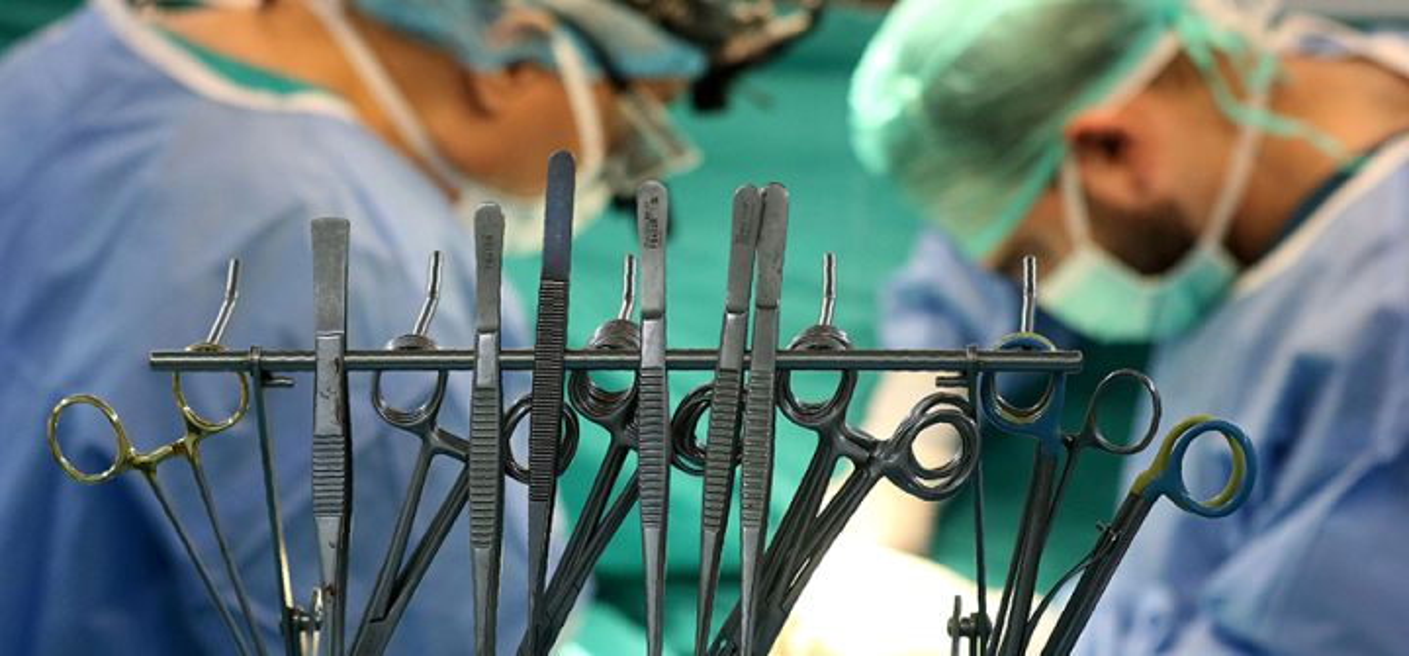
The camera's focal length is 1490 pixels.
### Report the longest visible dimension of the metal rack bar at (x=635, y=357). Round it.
28 cm.

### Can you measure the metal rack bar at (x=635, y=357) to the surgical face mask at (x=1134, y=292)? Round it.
53 cm.

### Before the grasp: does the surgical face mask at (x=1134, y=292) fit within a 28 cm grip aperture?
Yes.

